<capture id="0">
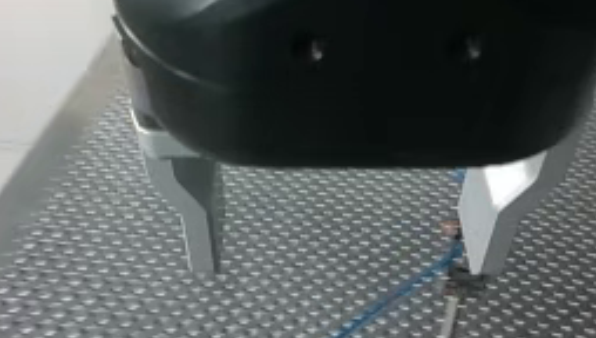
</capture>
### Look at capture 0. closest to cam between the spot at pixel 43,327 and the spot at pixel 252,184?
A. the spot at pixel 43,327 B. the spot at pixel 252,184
A

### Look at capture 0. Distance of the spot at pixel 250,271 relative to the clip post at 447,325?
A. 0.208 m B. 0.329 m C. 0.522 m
A

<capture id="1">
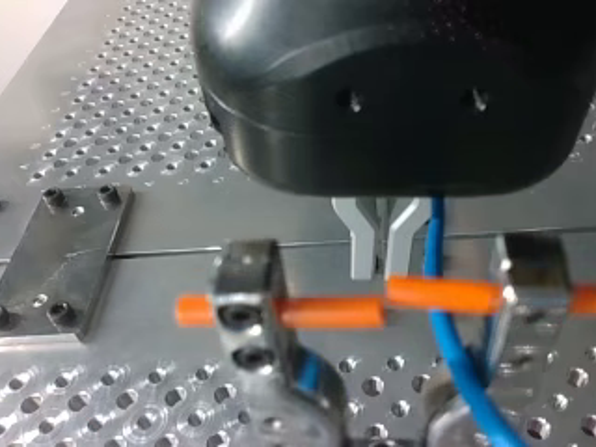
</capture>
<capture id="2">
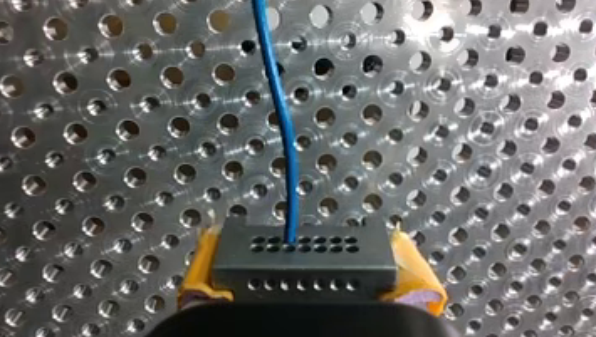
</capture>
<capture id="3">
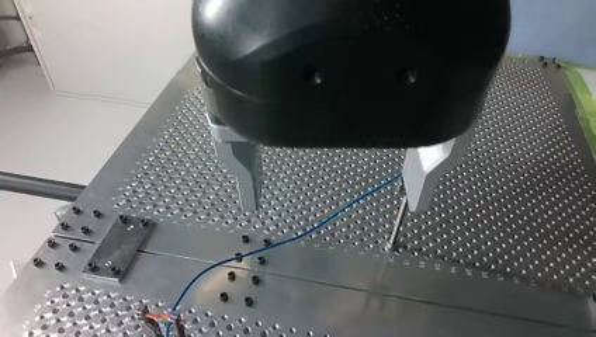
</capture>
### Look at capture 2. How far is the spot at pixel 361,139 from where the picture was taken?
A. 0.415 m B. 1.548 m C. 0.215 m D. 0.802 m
C

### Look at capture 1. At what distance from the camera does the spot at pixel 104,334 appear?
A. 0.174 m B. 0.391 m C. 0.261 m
C

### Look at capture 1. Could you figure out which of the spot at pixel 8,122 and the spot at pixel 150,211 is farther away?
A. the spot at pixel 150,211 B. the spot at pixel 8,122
B

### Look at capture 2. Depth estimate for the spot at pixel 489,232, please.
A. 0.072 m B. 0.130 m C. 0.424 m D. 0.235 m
D

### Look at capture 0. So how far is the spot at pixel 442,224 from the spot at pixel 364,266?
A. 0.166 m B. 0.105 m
B

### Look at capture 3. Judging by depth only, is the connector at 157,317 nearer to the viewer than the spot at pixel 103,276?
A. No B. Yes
B

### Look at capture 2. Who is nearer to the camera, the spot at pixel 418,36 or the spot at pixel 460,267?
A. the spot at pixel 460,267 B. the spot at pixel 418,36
B

